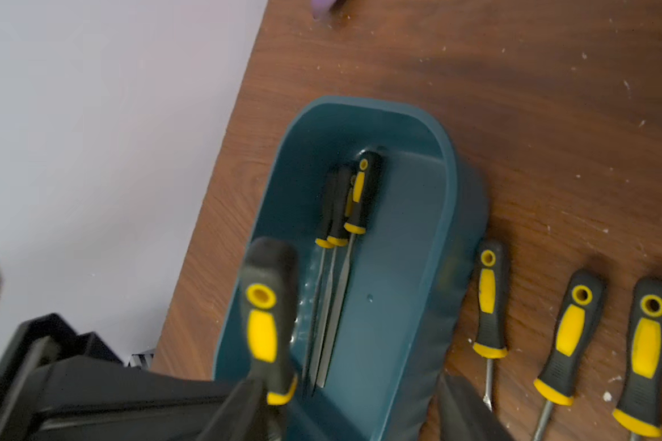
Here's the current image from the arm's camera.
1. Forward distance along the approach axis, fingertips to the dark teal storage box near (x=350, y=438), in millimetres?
Something like 106 mm.
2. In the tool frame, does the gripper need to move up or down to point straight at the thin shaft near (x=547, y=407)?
It's down.
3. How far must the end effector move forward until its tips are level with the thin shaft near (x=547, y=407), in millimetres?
Close to 64 mm.
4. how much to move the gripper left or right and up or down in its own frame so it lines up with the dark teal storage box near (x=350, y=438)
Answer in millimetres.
Shift 7 mm right and 184 mm down.
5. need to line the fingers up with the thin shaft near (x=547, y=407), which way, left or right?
For the thin shaft near (x=547, y=407), it's right.
